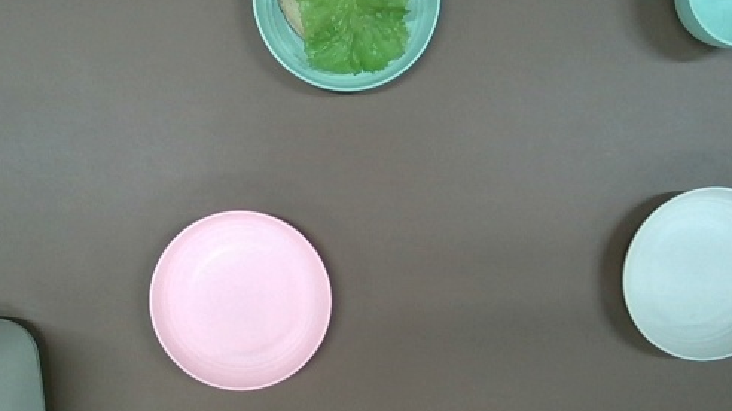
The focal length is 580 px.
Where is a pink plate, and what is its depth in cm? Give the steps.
Position in the image: (240, 301)
Opposite edges: (149, 301), (332, 301)
Size in pixels = 332 - 149 = 183 px
True size: about 20.2 cm
Distance = focal length * true size / size in pixels = 580 * 20.2 / 183 = 64.0 cm
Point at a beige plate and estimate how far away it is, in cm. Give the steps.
Position in the image: (707, 273)
Opposite edges: (702, 188), (702, 361)
Size in pixels = 361 - 188 = 173 px
True size: about 19.8 cm
Distance = focal length * true size / size in pixels = 580 * 19.8 / 173 = 66.4 cm
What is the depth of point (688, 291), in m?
0.66
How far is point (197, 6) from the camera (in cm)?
62.9
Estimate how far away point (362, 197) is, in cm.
65.5
